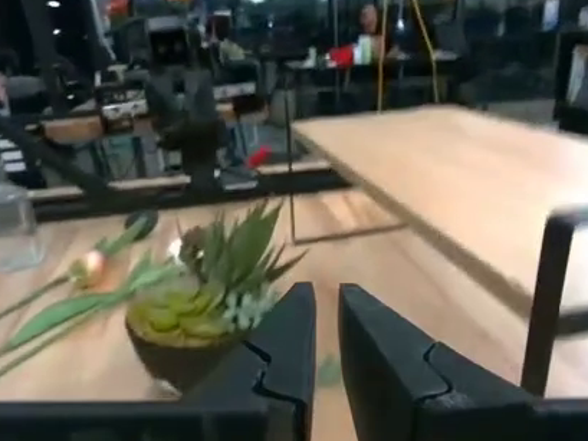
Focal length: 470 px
Input: I'd like to know the distance between pixel column 545, row 114 and pixel column 360, row 168. In centimeters, please. Roughly is fine.
Output: approximately 424 centimetres
Input: Where along the depth axis is pixel column 406, row 66, counting from the camera? In centimeters, please. Roughly is fine.
Output: approximately 390 centimetres
Input: Please report how much more distance separates the camera from pixel column 545, row 114 than from pixel column 170, row 239. In centimeters, please. Roughly is fine.
Output: approximately 334 centimetres
Input: How much more distant than pixel column 360, row 168 is pixel column 322, row 341? In centimeters, please. Roughly is fine.
Output: approximately 5 centimetres
Input: How far into the scene is pixel column 306, row 173, counting from the camera? In centimeters, please. Roughly is fine.
Output: approximately 77 centimetres
Input: Pixel column 444, row 227 — depth? In centimeters, please. Roughly is fine.
Output: approximately 23 centimetres
